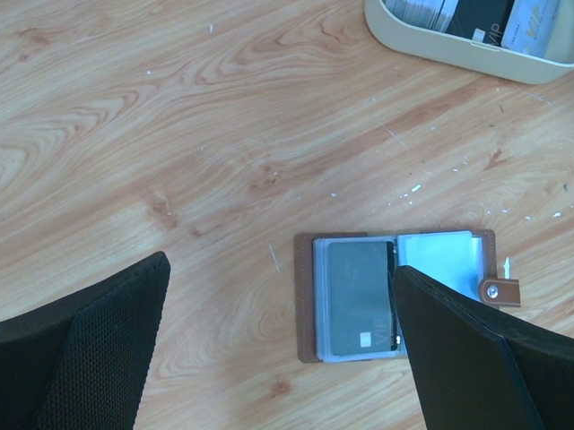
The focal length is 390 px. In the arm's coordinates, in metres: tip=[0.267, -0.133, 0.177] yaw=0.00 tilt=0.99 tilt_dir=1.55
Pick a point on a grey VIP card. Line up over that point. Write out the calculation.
Grey VIP card: pixel (360, 260)
Going straight down, the gripper lands at: (274, 264)
Error right in the image ≈ 0.066 m
Error up in the image ≈ 0.005 m
Image right, in the arm's axes = (cos(yaw), sin(yaw)) = (cos(0.00), sin(0.00)) = (1.000, 0.000)
Image up, in the arm's axes = (-sin(yaw), cos(yaw)) = (0.000, 1.000)
Move = error right × image right + error up × image up = 0.066 × (1.000, 0.000) + 0.005 × (0.000, 1.000) = (0.066, 0.005) m
Goal = tip + move = (0.267, -0.133) + (0.066, 0.005) = (0.333, -0.128) m
Length of the move = √(0.066² + 0.005²) = 0.066 m
Already lined up (within 0.02 m)? 0.066 ≥ 0.02, so no
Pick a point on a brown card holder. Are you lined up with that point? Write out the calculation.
Brown card holder: pixel (498, 290)
Going straight down, the gripper lands at: (274, 264)
Error right in the image ≈ 0.167 m
Error up in the image ≈ -0.016 m
Image right, in the arm's axes = (cos(yaw), sin(yaw)) = (cos(0.00), sin(0.00)) = (1.000, 0.000)
Image up, in the arm's axes = (-sin(yaw), cos(yaw)) = (0.000, 1.000)
Move = error right × image right + error up × image up = 0.167 × (1.000, 0.000) + (-0.016) × (0.000, 1.000) = (0.167, -0.016) m
Goal = tip + move = (0.267, -0.133) + (0.167, -0.016) = (0.434, -0.149) m
Length of the move = √(0.167² + (-0.016)²) = 0.168 m
Lined up (within 0.02 m)? 0.168 ≥ 0.02, so no
